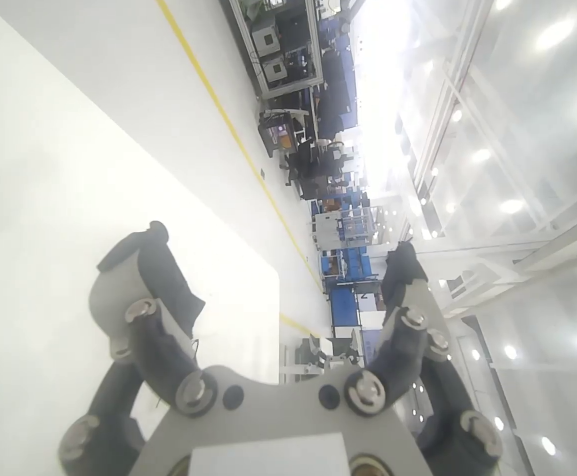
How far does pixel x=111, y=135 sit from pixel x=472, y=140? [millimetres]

6030 mm

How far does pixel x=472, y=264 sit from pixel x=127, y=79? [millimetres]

5862 mm

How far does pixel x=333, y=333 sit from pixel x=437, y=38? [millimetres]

6999 mm

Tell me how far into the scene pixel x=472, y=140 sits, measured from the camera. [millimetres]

4500 mm

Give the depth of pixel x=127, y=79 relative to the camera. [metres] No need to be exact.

1.13 m

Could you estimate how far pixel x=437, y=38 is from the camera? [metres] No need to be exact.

4.29 m

